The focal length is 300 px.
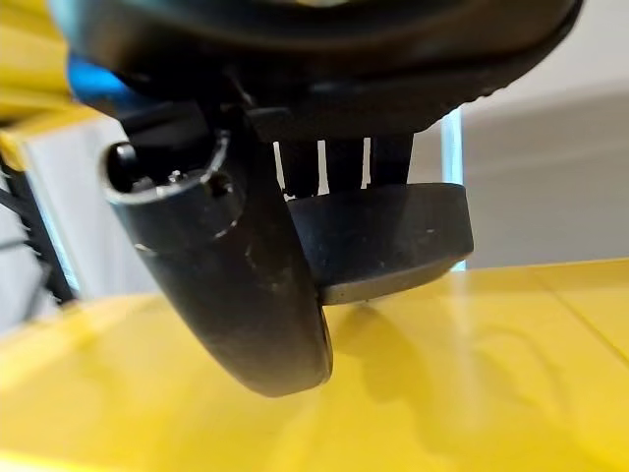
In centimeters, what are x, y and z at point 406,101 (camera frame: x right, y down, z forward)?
(1.8, -2.8, 5.7)

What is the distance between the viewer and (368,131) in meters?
0.070

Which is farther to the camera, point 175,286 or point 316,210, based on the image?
point 316,210

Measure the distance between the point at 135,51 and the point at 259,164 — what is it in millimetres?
28

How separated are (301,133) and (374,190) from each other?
35 millimetres

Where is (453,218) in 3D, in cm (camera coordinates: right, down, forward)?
(4.4, -0.8, 9.3)

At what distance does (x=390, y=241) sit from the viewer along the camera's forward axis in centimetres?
8.8

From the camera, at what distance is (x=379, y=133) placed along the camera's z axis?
2.84 inches

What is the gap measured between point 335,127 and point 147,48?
0.038 meters

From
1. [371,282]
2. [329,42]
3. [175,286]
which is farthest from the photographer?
[371,282]

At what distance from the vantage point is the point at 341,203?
0.308 ft

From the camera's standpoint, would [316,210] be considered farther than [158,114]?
Yes

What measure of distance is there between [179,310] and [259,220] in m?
0.030

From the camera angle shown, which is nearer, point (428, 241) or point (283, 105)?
point (283, 105)

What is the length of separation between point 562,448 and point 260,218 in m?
0.199

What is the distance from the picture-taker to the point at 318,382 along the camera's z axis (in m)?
0.090

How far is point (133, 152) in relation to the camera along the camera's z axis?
0.057m

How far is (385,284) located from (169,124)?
0.067 meters

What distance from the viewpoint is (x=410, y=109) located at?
61 millimetres

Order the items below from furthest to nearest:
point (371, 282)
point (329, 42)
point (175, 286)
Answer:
1. point (371, 282)
2. point (175, 286)
3. point (329, 42)

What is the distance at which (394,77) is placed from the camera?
5.0cm

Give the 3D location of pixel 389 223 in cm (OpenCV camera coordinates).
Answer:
(2.3, -0.7, 9.0)

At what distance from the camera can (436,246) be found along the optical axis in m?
0.089
